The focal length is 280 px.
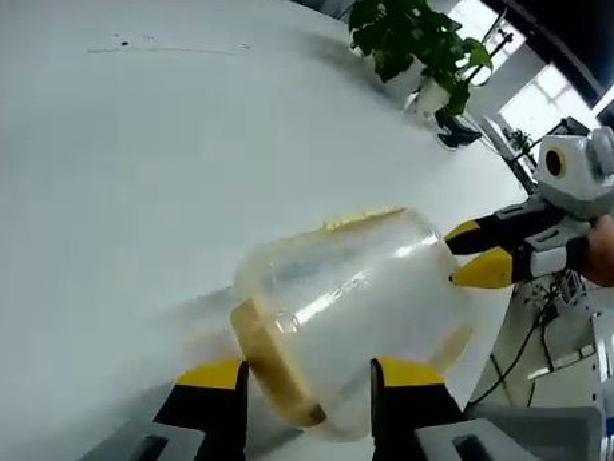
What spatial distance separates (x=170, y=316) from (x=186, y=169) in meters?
0.12

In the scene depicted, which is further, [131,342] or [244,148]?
[244,148]

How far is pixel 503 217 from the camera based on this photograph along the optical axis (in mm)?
227

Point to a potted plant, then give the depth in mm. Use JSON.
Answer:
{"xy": [418, 32], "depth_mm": 461}

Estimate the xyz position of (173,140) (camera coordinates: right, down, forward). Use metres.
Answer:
(-0.120, -0.079, 0.225)

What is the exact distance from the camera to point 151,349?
0.14m

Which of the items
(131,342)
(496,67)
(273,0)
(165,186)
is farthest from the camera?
(496,67)

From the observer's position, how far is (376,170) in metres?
0.36

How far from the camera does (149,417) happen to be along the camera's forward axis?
0.378 feet

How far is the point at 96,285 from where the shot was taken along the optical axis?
0.454ft

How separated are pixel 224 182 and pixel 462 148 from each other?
0.71 meters

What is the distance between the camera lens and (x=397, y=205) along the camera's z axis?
0.35m

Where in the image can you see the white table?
(76, 146)

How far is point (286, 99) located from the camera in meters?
0.35

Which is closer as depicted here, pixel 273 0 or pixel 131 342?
pixel 131 342

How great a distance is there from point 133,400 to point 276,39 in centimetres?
59.9

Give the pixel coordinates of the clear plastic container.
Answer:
(351,299)

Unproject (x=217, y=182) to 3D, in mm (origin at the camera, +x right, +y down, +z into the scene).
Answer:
(-75, -40, 227)

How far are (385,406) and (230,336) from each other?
0.12 metres

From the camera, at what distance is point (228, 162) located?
0.24 meters
